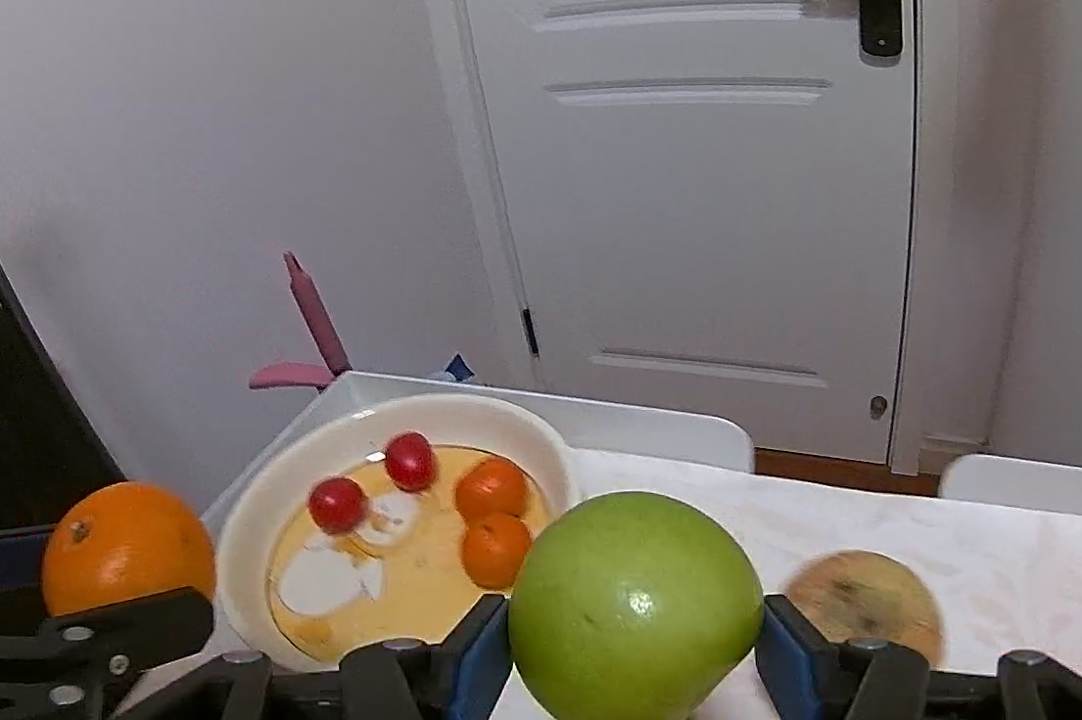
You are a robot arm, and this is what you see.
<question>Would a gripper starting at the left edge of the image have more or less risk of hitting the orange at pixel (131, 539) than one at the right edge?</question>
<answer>more</answer>
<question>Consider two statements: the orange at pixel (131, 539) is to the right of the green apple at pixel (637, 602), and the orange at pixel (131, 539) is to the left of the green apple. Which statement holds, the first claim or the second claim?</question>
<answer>the second claim</answer>
